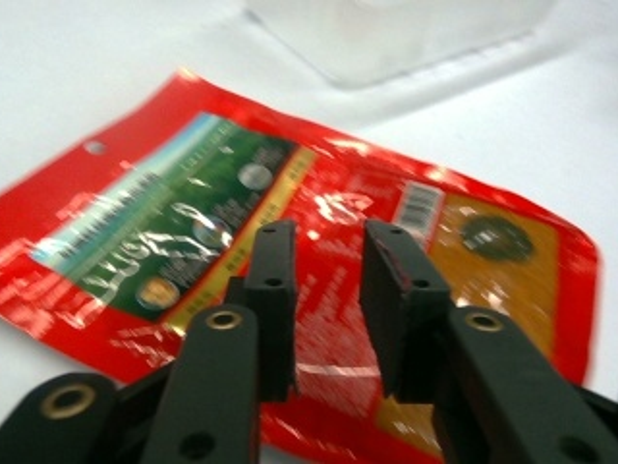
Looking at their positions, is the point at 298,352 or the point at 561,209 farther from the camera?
the point at 561,209

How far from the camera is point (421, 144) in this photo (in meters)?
0.235

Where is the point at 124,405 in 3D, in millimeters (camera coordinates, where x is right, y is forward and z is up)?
(-28, 61, -26)

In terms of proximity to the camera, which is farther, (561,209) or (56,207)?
(561,209)

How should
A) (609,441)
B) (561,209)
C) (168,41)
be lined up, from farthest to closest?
(168,41) → (561,209) → (609,441)

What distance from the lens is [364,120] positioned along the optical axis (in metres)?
0.240

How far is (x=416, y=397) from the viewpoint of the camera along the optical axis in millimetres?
81

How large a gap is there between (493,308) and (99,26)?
283 mm

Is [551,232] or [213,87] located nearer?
[551,232]

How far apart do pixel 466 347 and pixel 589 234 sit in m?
0.183

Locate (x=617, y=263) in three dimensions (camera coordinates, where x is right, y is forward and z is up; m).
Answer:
(0.142, 0.199, -0.015)

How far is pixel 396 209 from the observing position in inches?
7.42

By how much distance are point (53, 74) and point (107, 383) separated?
232mm

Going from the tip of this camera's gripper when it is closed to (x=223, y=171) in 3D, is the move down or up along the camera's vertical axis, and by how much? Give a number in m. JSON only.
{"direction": "up", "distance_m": 0.036}

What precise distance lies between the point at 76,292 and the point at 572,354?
18.1 centimetres

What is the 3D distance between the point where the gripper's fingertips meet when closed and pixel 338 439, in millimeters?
57

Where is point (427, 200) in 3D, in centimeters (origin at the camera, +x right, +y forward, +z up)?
(5.3, 19.2, 1.4)

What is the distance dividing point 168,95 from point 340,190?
0.364ft

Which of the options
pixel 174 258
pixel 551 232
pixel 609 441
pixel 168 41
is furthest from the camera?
pixel 168 41

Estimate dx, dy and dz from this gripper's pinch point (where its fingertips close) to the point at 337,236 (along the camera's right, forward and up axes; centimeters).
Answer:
(0.8, 6.4, 0.6)

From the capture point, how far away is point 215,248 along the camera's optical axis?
16.6 centimetres

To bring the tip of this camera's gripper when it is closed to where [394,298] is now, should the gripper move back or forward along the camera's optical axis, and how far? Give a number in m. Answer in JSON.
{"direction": "back", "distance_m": 0.033}

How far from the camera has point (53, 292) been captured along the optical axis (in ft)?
0.466

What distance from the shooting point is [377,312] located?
0.093 metres

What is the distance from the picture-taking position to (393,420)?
0.132m

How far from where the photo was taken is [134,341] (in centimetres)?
13.7

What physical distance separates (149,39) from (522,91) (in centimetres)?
24.8
